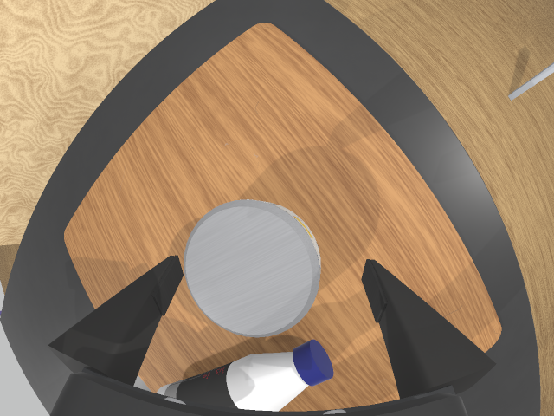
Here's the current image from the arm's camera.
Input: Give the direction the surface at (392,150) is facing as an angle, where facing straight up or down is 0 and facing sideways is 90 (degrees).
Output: 1
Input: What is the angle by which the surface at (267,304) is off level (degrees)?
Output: 0
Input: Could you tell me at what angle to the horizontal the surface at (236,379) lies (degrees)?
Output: 51
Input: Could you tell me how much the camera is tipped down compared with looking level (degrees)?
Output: 79
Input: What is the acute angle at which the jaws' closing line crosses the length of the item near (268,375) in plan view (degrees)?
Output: 35
